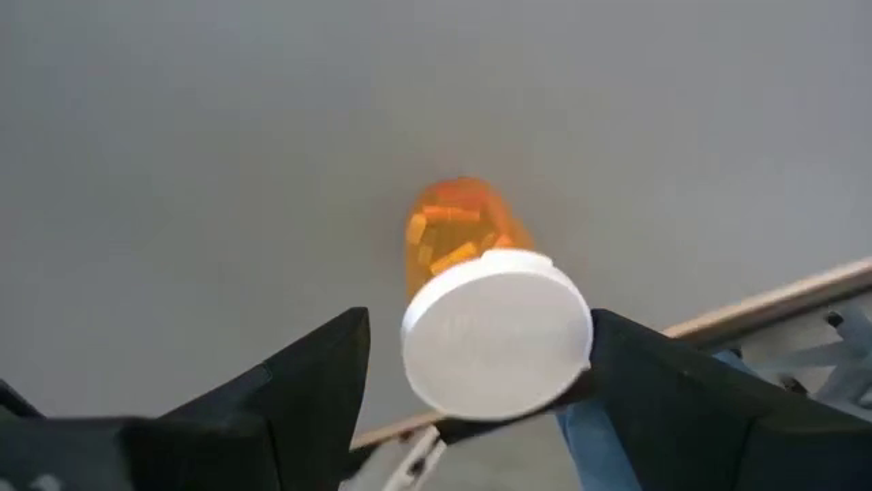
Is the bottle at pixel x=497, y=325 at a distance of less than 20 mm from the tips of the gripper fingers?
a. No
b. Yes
b
